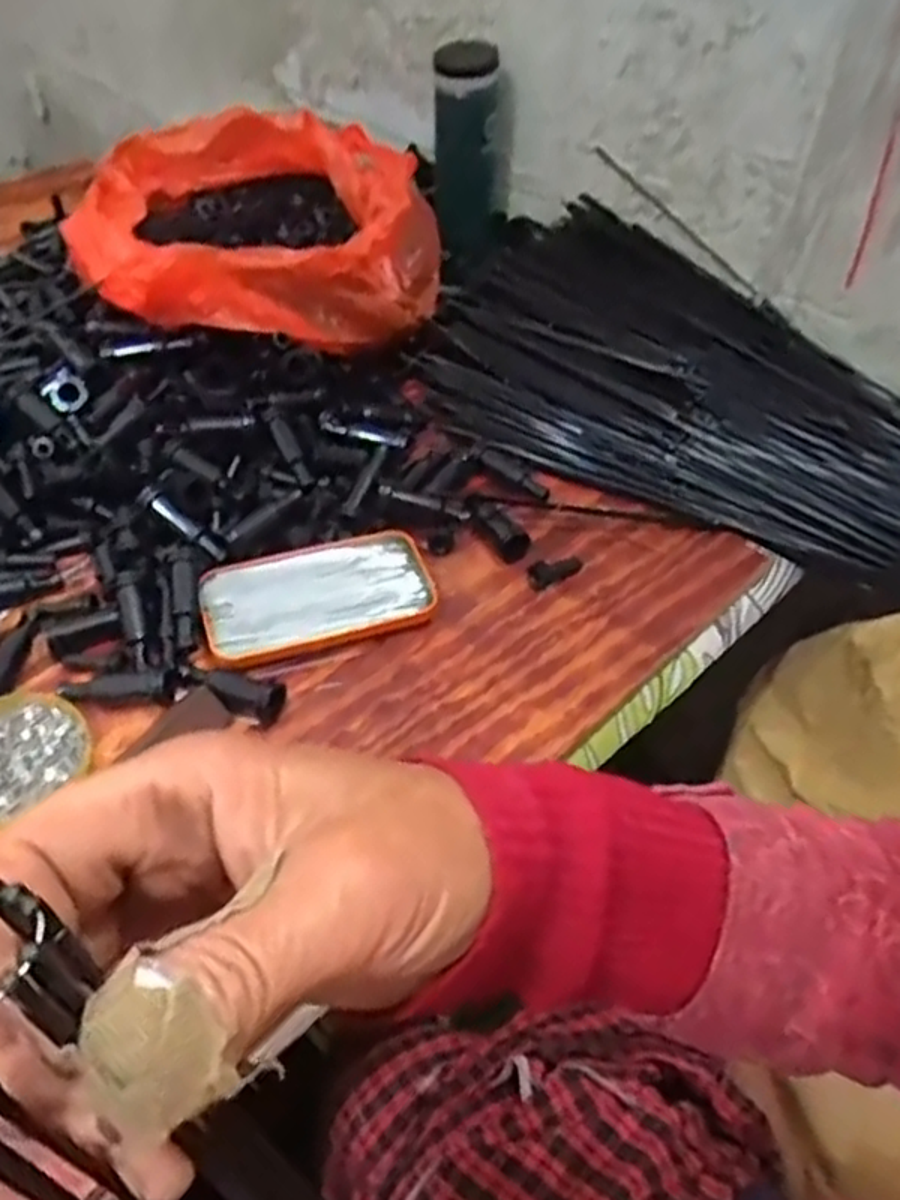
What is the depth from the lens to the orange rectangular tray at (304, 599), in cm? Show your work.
Opposite edges: (203, 624), (429, 571)
True size across the line of sight ≈ 15.0 cm
Size in the image = √((429 - 203)² + (624 - 571)²) = 232 px
Focal length ≈ 920 px
Distance from the camera = focal length · true size / size in the image = 920 · 15.0 / 232 = 59.5 cm
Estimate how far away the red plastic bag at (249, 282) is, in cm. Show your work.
Opposite edges: (62, 224), (440, 282)
True size across the line of sight ≈ 31.0 cm
Size in the image = √((440 - 62)² + (282 - 224)²) = 382 px
Distance from the camera = focal length · true size / size in the image = 920 · 31.0 / 382 = 74.7 cm
